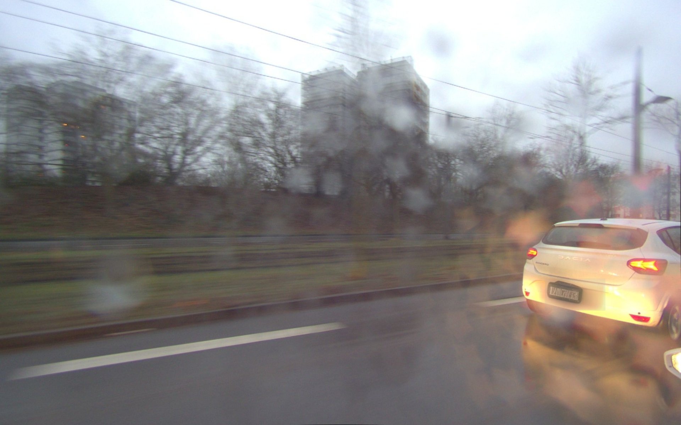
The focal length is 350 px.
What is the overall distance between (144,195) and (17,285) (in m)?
22.7

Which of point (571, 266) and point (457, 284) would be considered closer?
point (571, 266)

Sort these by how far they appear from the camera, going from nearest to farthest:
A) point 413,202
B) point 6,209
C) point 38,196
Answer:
point 6,209
point 38,196
point 413,202

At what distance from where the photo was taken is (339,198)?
38.2 m

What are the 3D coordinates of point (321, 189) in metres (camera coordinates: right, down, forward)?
(-2.26, -2.66, 37.44)

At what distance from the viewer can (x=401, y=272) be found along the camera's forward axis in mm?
8137

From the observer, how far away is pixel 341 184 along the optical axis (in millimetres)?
39150

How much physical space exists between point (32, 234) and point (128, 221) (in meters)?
5.29

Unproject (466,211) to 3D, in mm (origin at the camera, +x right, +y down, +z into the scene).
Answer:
(15508, -480, 43691)

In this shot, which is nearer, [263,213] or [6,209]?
[6,209]

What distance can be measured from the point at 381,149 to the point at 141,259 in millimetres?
29725

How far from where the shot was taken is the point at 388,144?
3712 centimetres

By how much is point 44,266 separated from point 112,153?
1784cm

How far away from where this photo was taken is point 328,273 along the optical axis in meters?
7.75

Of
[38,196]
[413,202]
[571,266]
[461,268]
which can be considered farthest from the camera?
[413,202]

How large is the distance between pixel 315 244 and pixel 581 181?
10.6m

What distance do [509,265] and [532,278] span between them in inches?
14.8

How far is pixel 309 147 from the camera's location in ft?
115

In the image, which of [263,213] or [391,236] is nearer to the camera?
[391,236]

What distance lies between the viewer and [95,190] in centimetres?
2523

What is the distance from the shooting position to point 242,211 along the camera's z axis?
95.0 feet

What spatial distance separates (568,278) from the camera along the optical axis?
4.14m

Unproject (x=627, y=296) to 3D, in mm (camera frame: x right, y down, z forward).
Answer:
(3055, 847, 3756)
